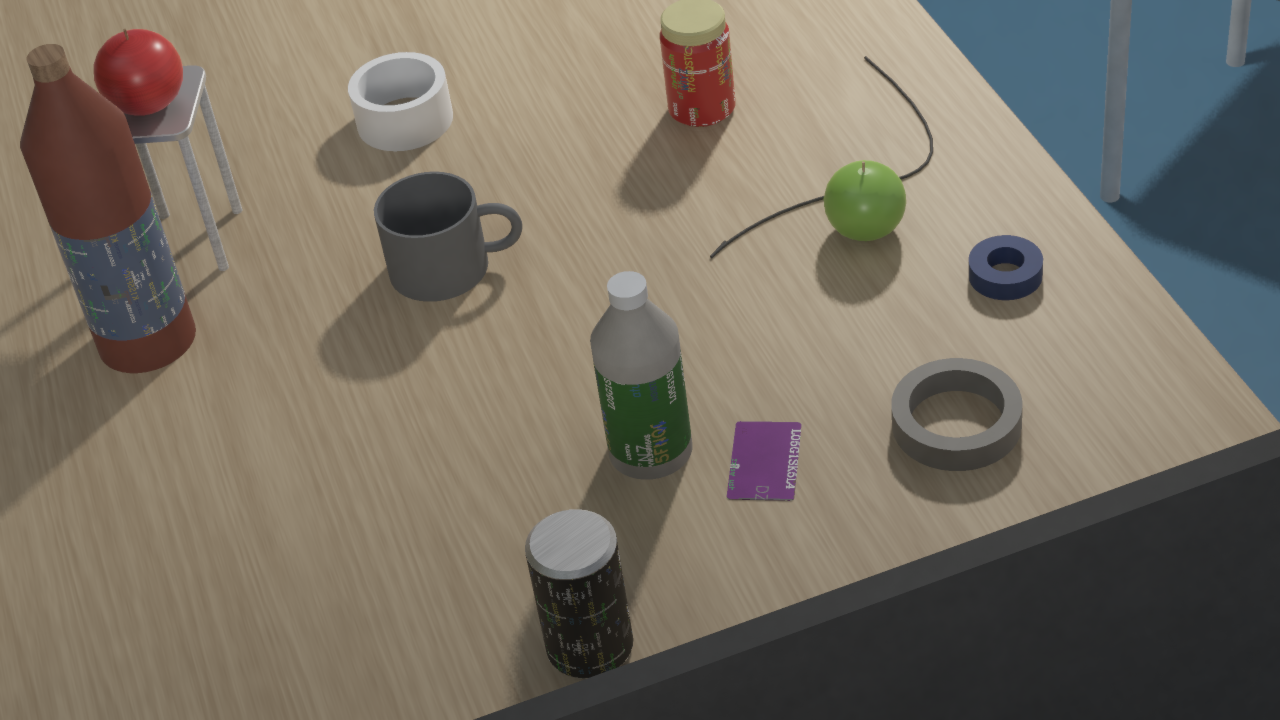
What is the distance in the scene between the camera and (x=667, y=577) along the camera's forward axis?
1673 mm

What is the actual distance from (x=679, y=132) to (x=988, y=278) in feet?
1.217

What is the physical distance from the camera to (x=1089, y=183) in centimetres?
318.5

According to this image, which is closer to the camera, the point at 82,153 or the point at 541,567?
the point at 541,567

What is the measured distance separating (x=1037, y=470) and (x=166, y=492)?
711 millimetres

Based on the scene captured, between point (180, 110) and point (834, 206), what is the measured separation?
1.899 ft

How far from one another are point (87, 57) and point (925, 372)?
100.4 cm

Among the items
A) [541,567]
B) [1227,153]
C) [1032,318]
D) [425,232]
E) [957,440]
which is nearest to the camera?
[541,567]

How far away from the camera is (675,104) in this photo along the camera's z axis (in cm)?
206.1

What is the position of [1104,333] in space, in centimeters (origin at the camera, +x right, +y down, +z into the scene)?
(38.9, -2.2, 181.6)

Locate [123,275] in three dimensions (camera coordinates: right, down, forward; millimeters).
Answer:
(-435, -71, 1829)

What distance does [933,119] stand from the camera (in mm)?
2045

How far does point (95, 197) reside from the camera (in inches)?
69.71

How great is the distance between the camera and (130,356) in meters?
1.891

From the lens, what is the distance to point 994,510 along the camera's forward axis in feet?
5.537

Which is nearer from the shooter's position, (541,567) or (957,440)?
(541,567)

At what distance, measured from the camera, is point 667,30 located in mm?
2007
